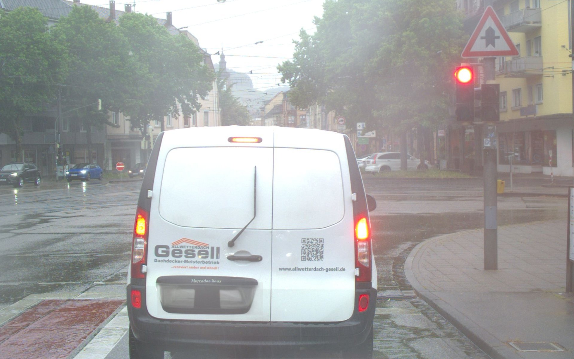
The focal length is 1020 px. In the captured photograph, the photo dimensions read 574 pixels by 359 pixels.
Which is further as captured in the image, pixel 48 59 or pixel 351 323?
pixel 48 59

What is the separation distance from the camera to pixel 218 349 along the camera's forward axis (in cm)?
678

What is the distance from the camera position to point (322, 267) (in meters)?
6.85

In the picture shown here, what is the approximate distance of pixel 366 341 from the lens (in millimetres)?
6855

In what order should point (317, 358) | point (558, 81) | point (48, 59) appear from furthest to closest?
point (48, 59) > point (558, 81) > point (317, 358)

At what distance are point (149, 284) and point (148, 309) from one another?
0.17 m

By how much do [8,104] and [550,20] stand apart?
7198 cm

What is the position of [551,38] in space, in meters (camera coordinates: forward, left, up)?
(11.70, -3.04, 1.56)

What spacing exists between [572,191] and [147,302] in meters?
6.42

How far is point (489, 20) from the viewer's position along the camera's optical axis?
14556 millimetres

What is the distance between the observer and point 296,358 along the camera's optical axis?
6782 mm

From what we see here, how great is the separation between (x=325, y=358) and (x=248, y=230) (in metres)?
0.98

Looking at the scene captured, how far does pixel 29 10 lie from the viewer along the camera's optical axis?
78.6m

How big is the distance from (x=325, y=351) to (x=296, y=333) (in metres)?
0.23

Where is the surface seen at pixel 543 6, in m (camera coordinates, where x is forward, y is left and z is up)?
(11.67, -2.94, 1.91)

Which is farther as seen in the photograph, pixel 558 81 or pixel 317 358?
pixel 558 81

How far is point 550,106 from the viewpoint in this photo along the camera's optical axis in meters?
11.7

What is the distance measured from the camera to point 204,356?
267 inches

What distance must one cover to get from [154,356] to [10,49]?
7251 cm

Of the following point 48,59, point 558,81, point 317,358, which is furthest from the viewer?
point 48,59

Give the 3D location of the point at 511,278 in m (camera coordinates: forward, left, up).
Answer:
(14.02, -3.09, -1.39)

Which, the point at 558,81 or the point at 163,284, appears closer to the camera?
the point at 163,284

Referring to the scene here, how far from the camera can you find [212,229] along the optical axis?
6.88m
